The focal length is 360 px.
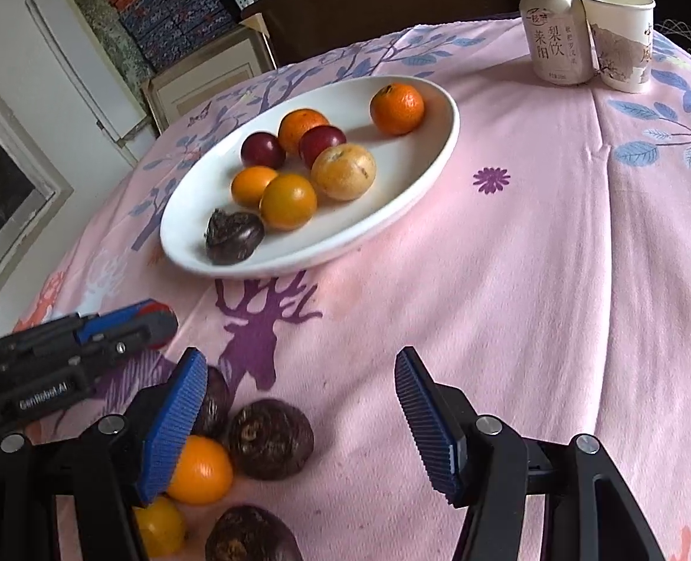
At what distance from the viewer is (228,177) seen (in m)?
0.340

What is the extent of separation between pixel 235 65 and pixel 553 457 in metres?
1.363

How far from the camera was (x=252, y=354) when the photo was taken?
204 millimetres

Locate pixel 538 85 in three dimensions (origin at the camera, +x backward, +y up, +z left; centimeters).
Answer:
(-26.6, 17.3, -18.4)

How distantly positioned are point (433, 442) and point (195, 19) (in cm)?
158.1

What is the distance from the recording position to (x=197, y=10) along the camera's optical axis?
3.427ft

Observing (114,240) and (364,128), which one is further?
(114,240)

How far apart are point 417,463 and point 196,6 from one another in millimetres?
1565

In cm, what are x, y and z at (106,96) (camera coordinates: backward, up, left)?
(-112.9, 76.8, 97.8)

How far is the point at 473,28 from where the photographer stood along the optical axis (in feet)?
1.298

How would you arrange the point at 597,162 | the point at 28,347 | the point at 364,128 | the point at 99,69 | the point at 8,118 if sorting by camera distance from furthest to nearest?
the point at 99,69
the point at 8,118
the point at 364,128
the point at 597,162
the point at 28,347

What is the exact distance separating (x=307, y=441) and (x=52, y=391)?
11.7 centimetres

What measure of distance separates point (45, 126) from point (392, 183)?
1.428m

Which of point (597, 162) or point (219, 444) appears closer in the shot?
point (219, 444)

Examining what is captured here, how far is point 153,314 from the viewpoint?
0.610ft

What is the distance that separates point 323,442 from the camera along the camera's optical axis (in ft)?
0.507

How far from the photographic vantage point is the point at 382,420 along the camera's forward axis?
0.154 metres

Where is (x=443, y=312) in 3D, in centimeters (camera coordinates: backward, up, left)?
(-17.5, -1.6, -4.9)

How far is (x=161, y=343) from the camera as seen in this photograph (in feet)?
0.632

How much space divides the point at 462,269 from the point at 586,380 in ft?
0.290

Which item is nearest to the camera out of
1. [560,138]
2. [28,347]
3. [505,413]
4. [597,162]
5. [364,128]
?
[505,413]

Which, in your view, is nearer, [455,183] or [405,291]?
[405,291]

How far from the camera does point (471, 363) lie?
154 millimetres
